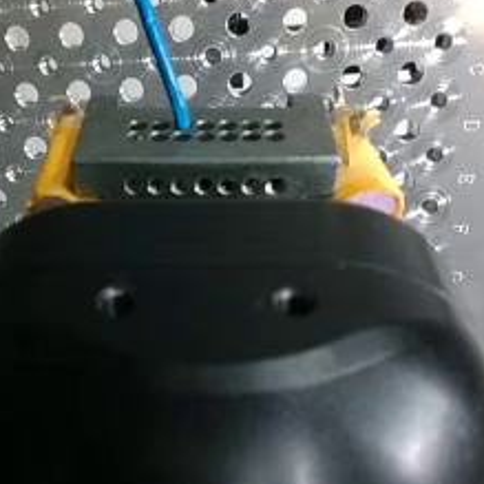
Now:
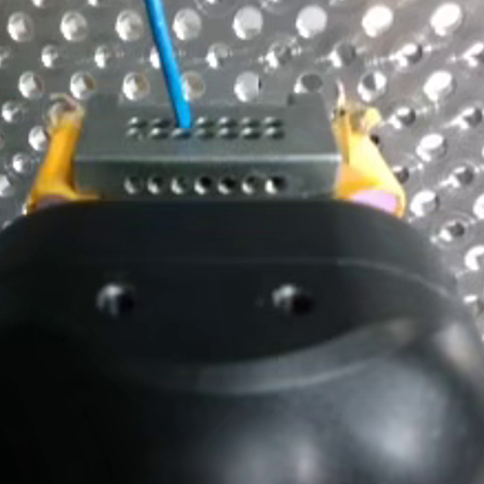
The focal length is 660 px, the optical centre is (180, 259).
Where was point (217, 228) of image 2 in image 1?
on the gripper
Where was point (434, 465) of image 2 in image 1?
on the gripper
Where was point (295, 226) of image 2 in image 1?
on the gripper
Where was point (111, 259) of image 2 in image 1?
on the gripper
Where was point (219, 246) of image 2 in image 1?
on the gripper
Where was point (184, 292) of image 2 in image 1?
on the gripper
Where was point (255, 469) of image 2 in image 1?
moved
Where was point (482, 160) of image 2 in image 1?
out of view
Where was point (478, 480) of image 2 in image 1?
on the gripper
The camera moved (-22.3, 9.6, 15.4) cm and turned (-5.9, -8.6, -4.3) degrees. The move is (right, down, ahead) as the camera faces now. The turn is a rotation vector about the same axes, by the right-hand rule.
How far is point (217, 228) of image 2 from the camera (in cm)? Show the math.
Match in image 1: it moves with the camera, so can't triangulate
Depth by eye ≈ 8.7 cm
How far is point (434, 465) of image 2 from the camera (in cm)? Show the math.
Match in image 1: it moves with the camera, so can't triangulate
Depth by eye ≈ 7.0 cm
